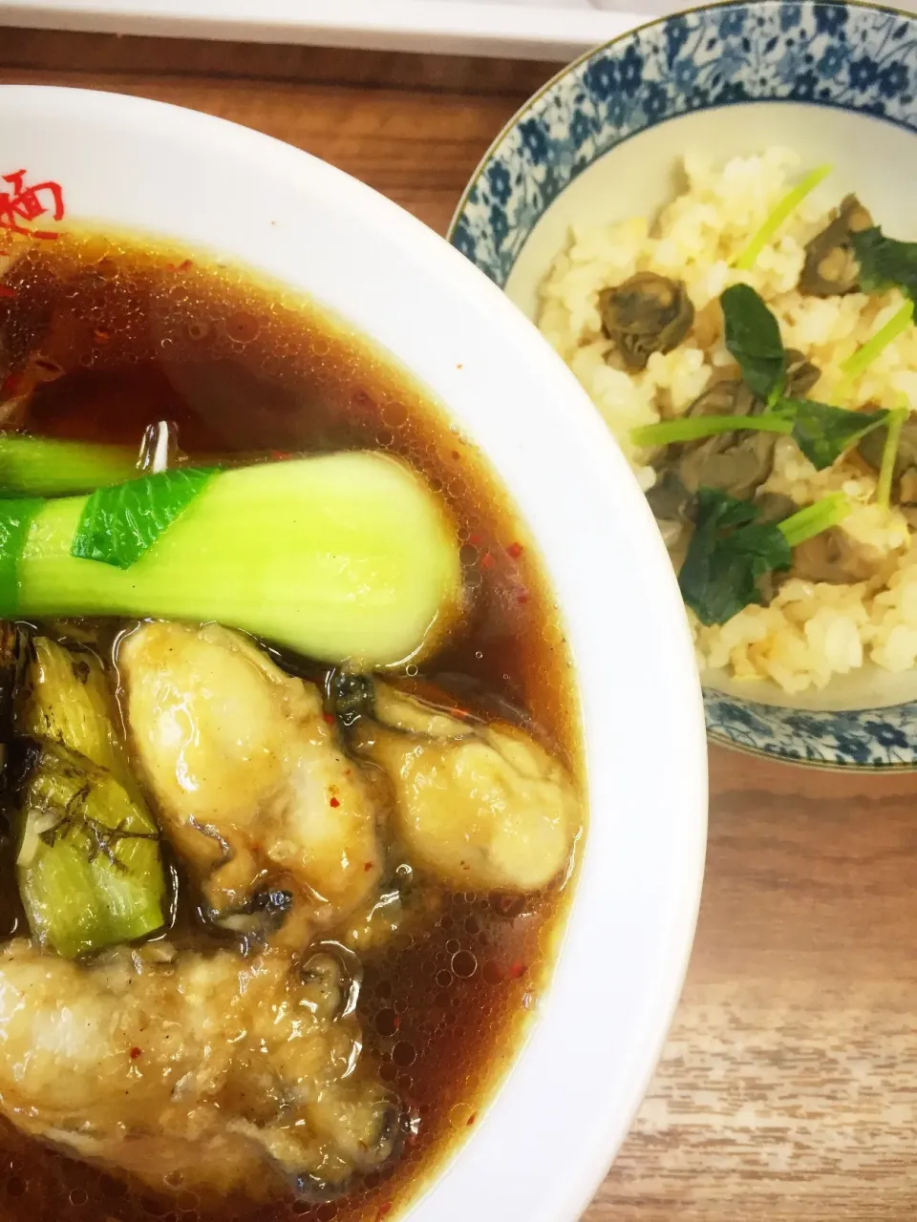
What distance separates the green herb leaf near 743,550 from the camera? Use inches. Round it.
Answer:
9 in
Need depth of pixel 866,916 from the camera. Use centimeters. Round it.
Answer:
23 cm
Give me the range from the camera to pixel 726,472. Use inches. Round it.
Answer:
9 in
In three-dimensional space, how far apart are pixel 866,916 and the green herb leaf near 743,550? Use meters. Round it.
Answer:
0.06 m
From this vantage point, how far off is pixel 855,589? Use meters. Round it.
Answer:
0.24 m
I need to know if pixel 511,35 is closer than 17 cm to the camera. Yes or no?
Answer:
no
